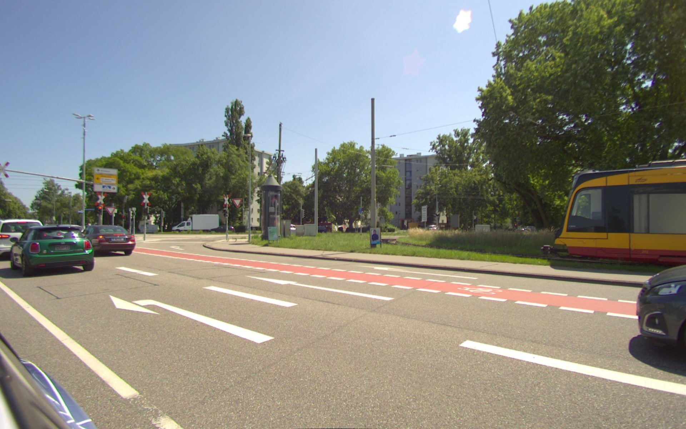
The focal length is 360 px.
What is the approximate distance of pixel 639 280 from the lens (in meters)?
9.44

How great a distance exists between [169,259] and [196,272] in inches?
238

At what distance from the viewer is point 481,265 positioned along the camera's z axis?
13.0m

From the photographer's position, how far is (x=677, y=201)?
37.0ft

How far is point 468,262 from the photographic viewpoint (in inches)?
543

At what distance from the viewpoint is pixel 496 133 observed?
24492mm

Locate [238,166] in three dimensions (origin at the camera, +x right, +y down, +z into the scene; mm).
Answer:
(-19788, -9154, 71480)

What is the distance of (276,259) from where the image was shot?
1736 cm

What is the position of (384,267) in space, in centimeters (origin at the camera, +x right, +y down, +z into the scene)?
(176, 199, 1334)

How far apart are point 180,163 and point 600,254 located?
217 ft

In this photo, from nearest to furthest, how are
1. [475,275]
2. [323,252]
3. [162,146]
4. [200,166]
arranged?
1. [475,275]
2. [323,252]
3. [200,166]
4. [162,146]

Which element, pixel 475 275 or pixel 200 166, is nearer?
pixel 475 275

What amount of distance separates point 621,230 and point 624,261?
3.43 feet

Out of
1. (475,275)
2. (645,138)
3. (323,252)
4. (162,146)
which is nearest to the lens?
(475,275)

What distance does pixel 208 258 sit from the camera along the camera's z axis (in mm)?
16865

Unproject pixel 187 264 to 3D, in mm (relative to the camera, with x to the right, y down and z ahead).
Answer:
(-5679, 1888, 13472)

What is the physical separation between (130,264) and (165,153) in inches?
2663

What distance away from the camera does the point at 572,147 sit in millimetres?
24067

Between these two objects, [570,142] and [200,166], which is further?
[200,166]

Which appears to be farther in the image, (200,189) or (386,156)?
(386,156)

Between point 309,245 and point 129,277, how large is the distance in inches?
530

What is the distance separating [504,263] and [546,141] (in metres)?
21.4

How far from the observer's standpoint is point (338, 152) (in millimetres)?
75869
